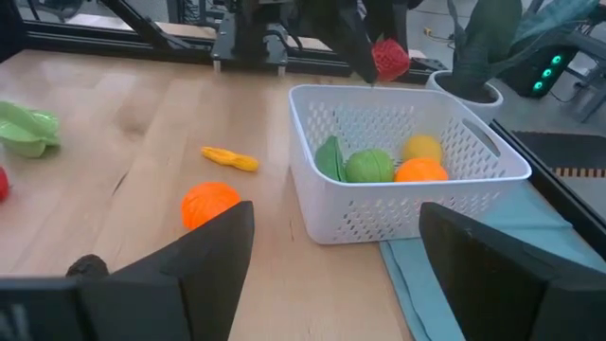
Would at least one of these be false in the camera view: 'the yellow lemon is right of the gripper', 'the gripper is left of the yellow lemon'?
no
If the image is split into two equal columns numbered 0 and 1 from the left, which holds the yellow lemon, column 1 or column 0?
column 1
